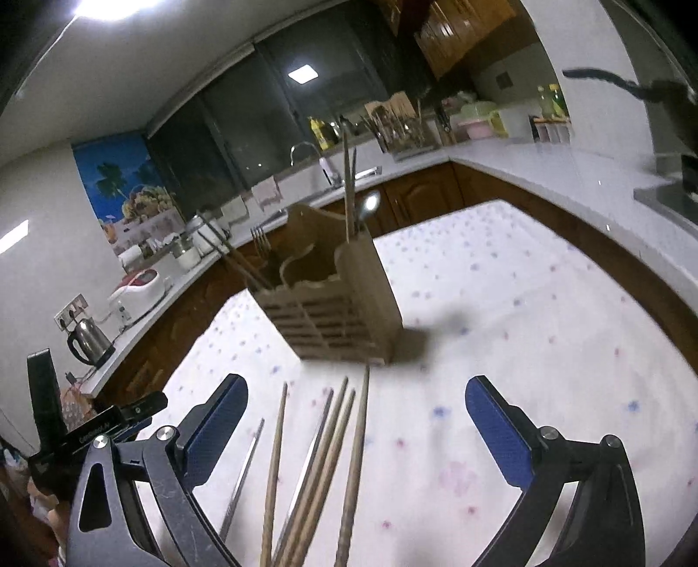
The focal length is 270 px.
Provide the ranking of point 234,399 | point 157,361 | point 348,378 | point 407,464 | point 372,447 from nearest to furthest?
point 234,399
point 407,464
point 372,447
point 348,378
point 157,361

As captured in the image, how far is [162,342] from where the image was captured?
979 mm

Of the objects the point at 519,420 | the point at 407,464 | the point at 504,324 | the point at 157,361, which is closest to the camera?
the point at 519,420

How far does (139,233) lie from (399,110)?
2.03m

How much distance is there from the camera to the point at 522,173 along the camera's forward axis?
470mm

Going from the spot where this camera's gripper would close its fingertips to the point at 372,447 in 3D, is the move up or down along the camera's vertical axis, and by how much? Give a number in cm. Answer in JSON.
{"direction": "down", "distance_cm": 9.2}

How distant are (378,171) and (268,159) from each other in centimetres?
96.5

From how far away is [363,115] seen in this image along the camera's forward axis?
155.5 cm

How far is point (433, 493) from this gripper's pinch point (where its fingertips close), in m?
0.12

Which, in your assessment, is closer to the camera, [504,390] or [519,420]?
[519,420]

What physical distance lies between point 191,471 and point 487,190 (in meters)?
0.94

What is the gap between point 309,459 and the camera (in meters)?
0.22

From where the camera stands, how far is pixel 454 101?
130.3cm

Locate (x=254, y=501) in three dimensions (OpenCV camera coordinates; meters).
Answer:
(-0.097, 0.196, 0.192)

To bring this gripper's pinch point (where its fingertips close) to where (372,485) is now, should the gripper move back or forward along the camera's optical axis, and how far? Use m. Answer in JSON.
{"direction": "forward", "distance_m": 0.048}

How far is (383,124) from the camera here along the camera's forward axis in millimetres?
1306

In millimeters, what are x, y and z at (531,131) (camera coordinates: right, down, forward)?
(681, -647, 717)

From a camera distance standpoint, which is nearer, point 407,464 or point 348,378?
point 407,464

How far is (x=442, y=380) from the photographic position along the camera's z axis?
0.774 feet

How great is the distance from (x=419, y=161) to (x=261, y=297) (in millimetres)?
1204

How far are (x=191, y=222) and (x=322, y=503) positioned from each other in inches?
77.64

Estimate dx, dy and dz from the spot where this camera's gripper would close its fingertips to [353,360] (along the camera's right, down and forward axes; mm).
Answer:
(-2, 36, 183)

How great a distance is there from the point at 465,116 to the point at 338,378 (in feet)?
5.44

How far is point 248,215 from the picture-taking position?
1.88 m

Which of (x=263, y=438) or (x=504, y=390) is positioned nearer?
(x=504, y=390)

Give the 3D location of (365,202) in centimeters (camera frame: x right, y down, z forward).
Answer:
(1.1, -9.5, 25.2)

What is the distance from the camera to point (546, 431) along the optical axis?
0.06 metres
